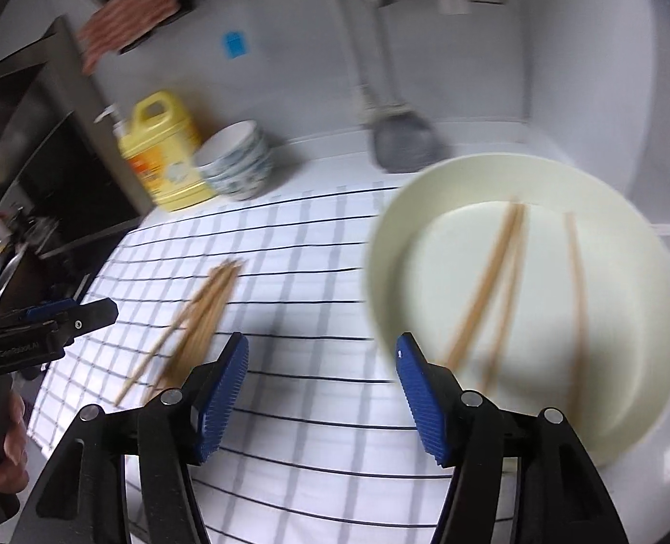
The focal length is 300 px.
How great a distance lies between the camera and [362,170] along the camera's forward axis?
17.17 inches

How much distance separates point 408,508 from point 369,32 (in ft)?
1.746

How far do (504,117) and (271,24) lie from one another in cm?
39.7

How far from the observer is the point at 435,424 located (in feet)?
0.233

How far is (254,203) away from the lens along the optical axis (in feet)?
1.363

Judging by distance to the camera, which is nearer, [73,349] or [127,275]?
[73,349]

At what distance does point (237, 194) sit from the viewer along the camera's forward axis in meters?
0.434

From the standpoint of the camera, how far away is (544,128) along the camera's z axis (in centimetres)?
33.3

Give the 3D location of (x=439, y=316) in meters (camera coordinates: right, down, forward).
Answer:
(0.086, 0.036, 0.230)

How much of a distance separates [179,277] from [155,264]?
0.082 m

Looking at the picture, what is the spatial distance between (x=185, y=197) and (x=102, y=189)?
0.230m

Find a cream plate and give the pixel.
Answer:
(633, 415)

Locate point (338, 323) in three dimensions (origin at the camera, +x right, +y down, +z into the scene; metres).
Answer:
(0.003, 0.049, 0.275)

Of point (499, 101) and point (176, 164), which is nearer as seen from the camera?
point (499, 101)

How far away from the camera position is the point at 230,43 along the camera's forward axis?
290mm

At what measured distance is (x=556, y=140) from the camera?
0.307 m

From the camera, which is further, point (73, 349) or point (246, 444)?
point (73, 349)

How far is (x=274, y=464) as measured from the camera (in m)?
0.200
